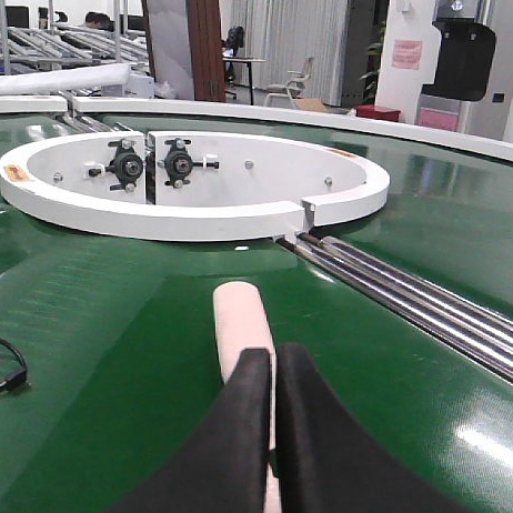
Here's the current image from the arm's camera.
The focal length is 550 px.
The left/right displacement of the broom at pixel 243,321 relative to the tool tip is 0.6 in left.
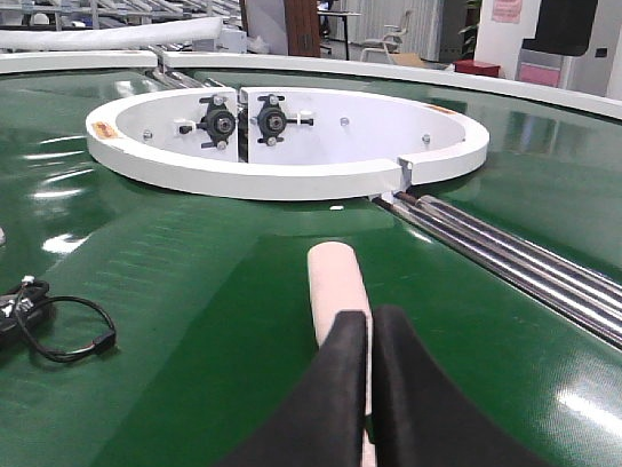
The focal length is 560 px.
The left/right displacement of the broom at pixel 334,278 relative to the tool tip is 0.8 in left.
